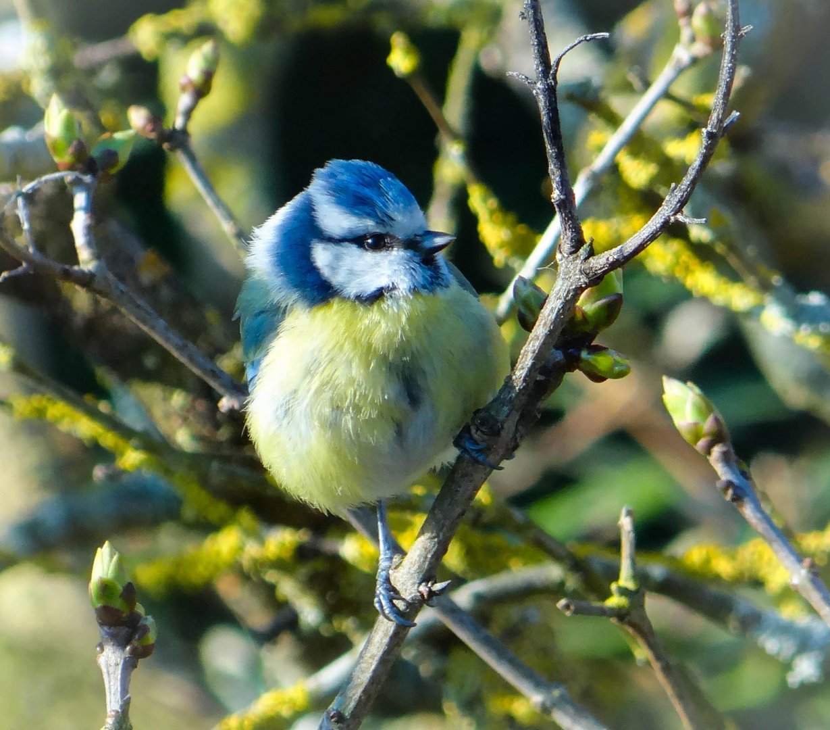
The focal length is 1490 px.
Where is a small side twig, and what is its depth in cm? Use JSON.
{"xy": [608, 159], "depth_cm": 28.9}
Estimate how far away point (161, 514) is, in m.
0.369
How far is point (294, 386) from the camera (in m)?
0.289
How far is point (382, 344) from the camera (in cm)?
28.4
